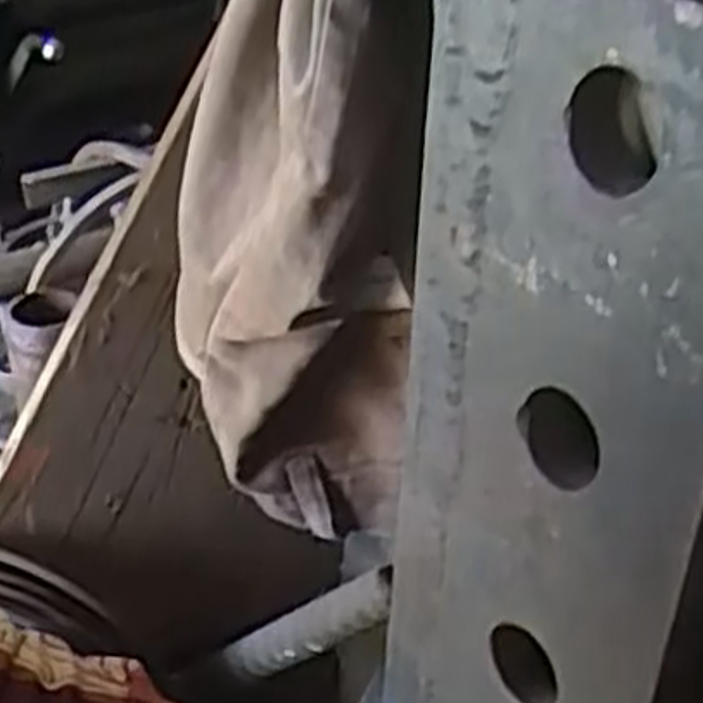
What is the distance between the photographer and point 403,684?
18.98 inches

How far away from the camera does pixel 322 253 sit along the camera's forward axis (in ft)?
1.372

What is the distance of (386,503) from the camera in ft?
1.771

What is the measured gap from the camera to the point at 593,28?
0.309 meters

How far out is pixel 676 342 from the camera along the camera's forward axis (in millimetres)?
313

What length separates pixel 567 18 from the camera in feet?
1.029

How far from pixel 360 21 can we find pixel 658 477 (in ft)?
0.515

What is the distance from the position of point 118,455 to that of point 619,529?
315 mm

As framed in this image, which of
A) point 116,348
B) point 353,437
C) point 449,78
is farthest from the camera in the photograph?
point 116,348

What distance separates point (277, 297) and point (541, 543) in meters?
0.126

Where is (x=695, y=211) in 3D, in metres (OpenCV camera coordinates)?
(0.082, -0.033, 0.301)

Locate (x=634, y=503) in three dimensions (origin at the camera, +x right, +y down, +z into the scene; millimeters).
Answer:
(78, 42, 342)

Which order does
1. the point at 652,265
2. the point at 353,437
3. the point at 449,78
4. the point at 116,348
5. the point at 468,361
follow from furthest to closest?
the point at 116,348 > the point at 353,437 > the point at 468,361 > the point at 449,78 > the point at 652,265

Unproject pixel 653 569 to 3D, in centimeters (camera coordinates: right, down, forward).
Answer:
(8.4, 6.1, 34.3)

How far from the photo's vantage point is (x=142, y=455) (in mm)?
616

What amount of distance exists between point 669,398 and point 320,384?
0.730 ft

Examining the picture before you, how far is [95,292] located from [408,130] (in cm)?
28.0

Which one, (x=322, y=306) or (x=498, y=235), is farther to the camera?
(x=322, y=306)

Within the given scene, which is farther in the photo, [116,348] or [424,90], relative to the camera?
[116,348]

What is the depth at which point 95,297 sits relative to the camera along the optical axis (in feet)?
2.037

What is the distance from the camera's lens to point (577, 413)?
35.6 centimetres

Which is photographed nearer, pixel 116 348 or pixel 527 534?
pixel 527 534

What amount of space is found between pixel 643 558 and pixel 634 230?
0.306 feet
